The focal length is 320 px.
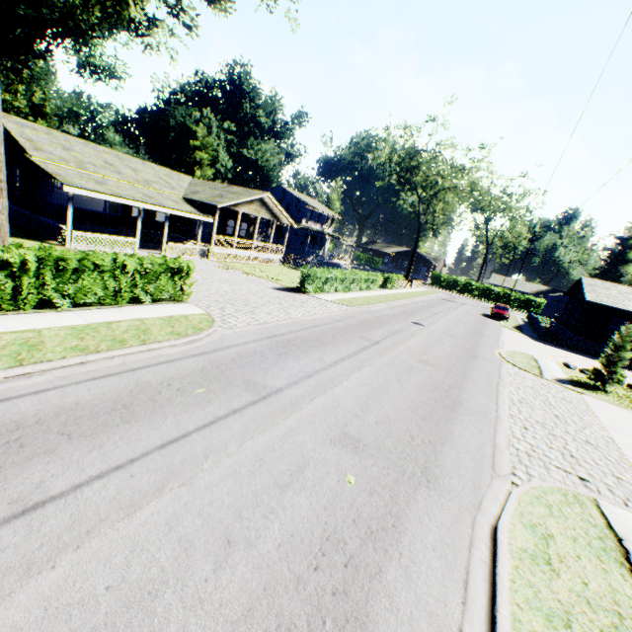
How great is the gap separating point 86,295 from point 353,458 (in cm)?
977

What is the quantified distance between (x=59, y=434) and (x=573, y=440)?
42.6ft

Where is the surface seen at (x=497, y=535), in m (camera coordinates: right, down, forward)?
(3.02, 3.66, 5.26)

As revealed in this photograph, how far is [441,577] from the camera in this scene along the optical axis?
14.5 feet

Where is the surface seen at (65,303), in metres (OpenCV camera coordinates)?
(-7.61, -0.38, 9.61)

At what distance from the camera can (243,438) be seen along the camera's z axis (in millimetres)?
6156

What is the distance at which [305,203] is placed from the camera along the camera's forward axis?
4772 centimetres

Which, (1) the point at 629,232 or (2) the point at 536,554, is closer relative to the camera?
(2) the point at 536,554

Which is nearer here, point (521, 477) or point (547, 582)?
point (547, 582)

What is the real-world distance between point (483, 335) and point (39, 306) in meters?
25.5

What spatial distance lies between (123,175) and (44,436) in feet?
79.6

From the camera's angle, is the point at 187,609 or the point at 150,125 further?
the point at 150,125

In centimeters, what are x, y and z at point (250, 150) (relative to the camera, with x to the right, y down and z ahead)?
(-1142, -2876, 5494)

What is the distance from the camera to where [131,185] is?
927 inches

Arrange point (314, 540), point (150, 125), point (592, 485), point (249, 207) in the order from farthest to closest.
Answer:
1. point (150, 125)
2. point (249, 207)
3. point (592, 485)
4. point (314, 540)

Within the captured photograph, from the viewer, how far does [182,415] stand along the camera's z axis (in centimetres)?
640

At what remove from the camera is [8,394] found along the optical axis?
578 centimetres

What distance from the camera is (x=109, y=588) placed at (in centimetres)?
337

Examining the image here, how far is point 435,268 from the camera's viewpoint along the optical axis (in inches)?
3049

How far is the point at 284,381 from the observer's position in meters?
8.87

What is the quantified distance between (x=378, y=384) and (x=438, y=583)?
6097mm

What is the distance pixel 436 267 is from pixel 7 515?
272ft

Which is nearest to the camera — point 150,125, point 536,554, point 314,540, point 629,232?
point 314,540
